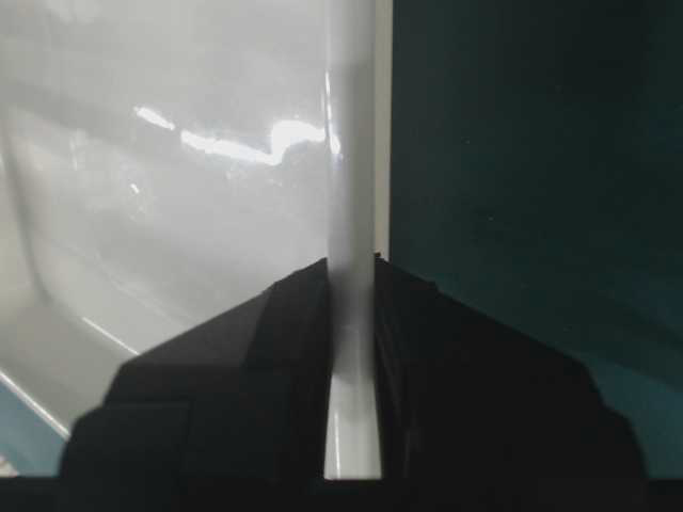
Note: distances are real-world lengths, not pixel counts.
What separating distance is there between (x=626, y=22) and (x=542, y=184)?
0.035 m

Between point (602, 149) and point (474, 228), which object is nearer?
point (602, 149)

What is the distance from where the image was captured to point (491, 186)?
0.500 feet

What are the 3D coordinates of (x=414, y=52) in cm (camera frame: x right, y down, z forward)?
(1.7, -4.7, 15.3)

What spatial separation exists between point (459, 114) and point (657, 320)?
59mm

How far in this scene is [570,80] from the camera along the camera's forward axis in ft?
0.430

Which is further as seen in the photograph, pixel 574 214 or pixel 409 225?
pixel 409 225

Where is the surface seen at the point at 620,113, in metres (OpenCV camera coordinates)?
(0.052, -0.028, 0.126)

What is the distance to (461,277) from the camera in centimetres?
16.8

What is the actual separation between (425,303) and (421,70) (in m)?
0.066

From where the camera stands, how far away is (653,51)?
0.119 m

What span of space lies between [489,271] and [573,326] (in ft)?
0.075

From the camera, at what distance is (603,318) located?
144mm

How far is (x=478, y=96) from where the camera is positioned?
0.479 ft

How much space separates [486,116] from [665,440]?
77mm

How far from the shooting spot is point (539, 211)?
146 millimetres

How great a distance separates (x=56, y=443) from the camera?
1.494 feet

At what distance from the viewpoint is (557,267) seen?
0.484ft

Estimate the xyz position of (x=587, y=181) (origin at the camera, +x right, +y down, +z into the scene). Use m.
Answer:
(0.049, -0.016, 0.136)

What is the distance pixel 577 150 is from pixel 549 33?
23 mm
